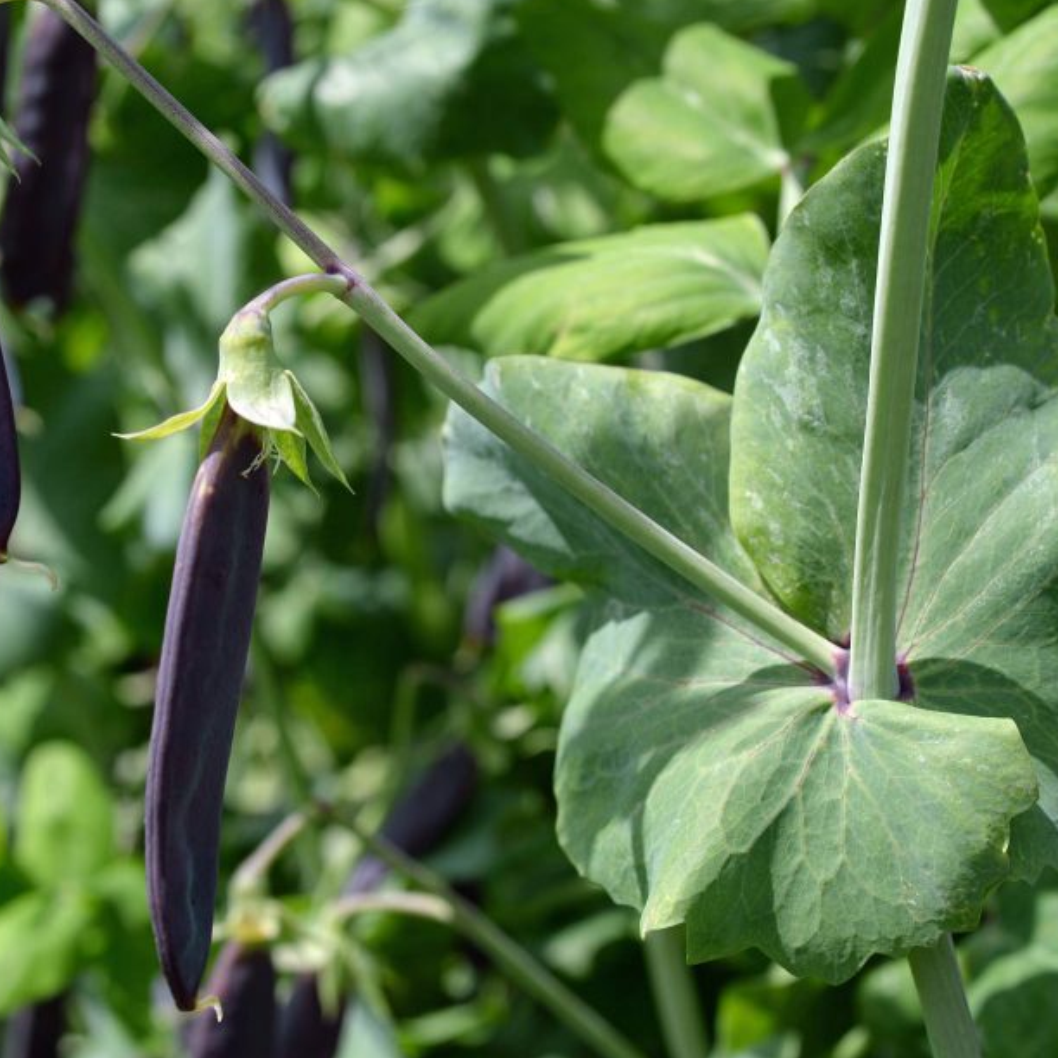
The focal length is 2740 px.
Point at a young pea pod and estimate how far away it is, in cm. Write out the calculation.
Location: (203, 694)
Edges: (177, 1003), (230, 414)
Apparent size = sqrt((230 - 177)**2 + (1003 - 414)**2) = 591 px
Real size ~ 6.6 cm
Distance = focal length * real size / apparent size = 2740 * 6.6 / 591 = 30.6 cm
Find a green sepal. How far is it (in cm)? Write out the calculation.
Location: (258, 400)
Edges: (218, 370), (350, 486)
Apparent size = sqrt((350 - 218)**2 + (486 - 370)**2) = 176 px
Real size ~ 2.0 cm
Distance = focal length * real size / apparent size = 2740 * 2.0 / 176 = 31.1 cm
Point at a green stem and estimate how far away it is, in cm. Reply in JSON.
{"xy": [424, 356], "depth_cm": 30.4}
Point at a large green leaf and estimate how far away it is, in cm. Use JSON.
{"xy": [981, 465], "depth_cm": 32.8}
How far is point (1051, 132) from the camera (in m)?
0.378
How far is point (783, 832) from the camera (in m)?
0.323
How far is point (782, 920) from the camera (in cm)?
32.1
